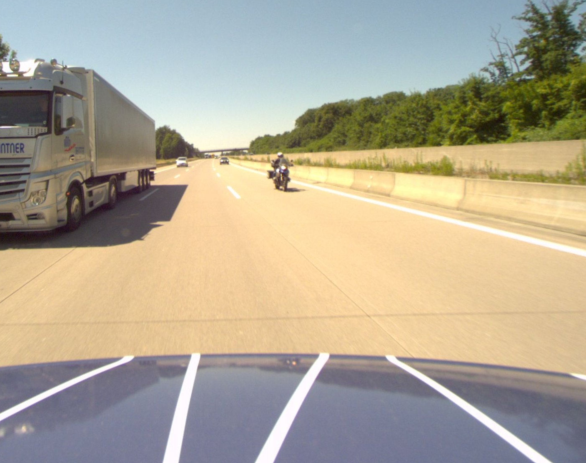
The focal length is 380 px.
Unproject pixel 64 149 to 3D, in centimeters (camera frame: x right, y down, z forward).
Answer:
(-465, -158, 674)

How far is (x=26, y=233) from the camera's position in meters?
6.31

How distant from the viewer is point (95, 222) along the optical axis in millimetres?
9362

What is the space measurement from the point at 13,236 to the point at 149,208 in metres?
5.73

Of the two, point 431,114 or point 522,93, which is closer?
point 522,93

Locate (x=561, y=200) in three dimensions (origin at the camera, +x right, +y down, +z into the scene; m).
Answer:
(4.73, -0.70, 8.55)

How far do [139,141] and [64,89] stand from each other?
8.38 metres

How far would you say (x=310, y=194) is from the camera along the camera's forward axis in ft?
54.2

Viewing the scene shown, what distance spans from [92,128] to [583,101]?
4429 cm

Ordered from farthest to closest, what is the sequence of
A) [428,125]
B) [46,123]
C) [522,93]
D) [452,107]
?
[428,125], [452,107], [522,93], [46,123]

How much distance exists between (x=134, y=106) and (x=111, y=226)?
7363 mm

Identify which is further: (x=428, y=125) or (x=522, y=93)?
(x=428, y=125)

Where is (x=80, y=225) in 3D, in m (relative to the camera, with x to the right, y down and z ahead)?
(-4.85, -0.05, 7.89)

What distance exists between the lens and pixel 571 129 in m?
36.0

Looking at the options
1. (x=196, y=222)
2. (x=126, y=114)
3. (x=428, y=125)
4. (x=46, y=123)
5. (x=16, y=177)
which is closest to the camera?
(x=16, y=177)

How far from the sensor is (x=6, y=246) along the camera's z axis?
6.59m

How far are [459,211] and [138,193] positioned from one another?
12306 mm

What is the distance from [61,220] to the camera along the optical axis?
23.0ft

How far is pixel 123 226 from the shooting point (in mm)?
9008

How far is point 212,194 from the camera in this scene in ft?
54.1

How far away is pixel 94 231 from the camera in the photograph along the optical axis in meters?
8.20

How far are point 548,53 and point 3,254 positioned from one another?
9536 cm

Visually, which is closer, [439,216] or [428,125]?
[439,216]
